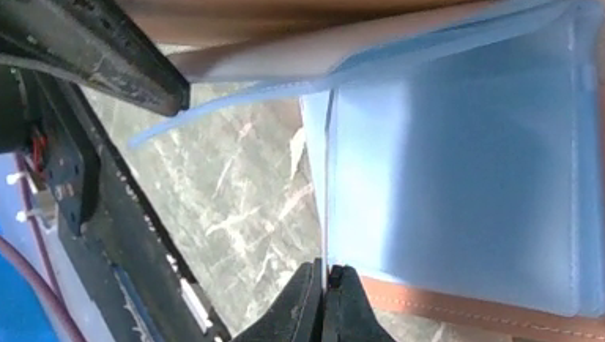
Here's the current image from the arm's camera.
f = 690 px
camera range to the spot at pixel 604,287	144 mm.
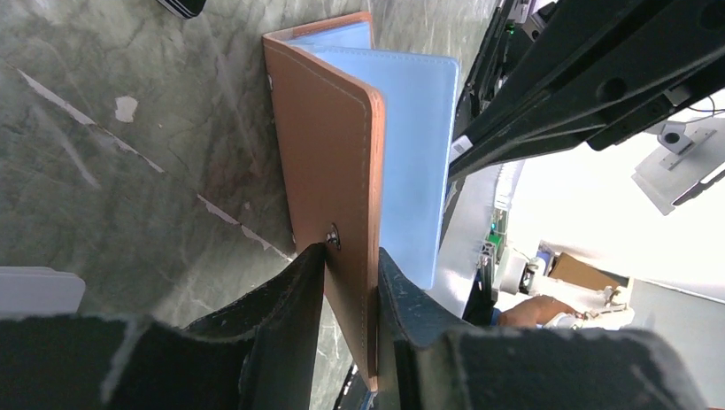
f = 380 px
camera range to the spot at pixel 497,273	1068 mm.
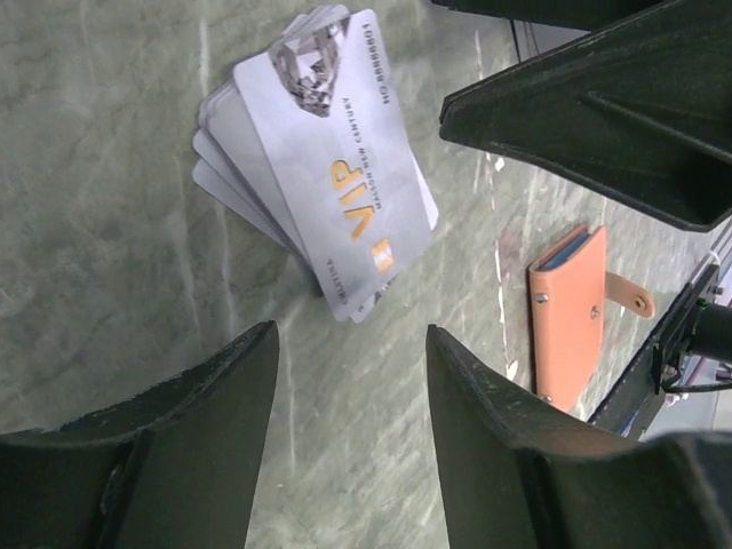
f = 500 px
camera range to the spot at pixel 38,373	119 mm.
